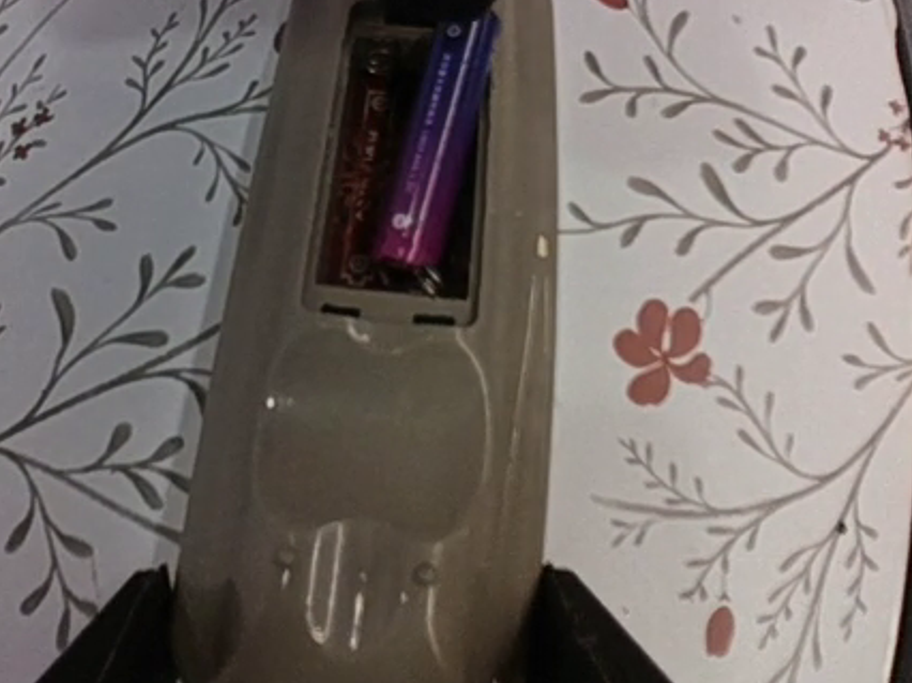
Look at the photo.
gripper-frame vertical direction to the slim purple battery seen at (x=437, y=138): up
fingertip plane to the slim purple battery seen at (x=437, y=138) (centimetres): 4.0
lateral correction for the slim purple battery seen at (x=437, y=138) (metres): right: 0.012
